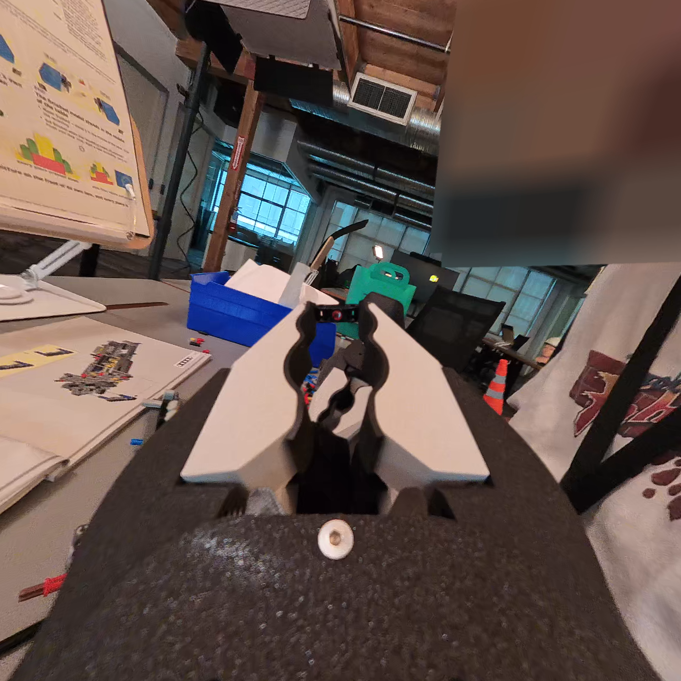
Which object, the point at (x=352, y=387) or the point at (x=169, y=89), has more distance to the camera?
The point at (x=169, y=89)
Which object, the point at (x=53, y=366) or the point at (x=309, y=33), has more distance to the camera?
The point at (x=309, y=33)
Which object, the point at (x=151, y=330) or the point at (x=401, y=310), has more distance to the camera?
The point at (x=151, y=330)
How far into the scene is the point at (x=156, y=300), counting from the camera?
637 mm
